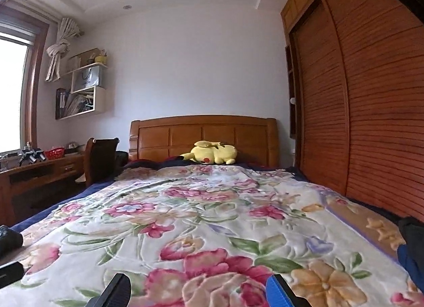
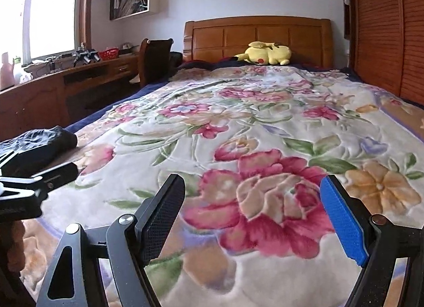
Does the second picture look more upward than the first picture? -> No
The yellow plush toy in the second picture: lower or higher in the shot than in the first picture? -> Higher
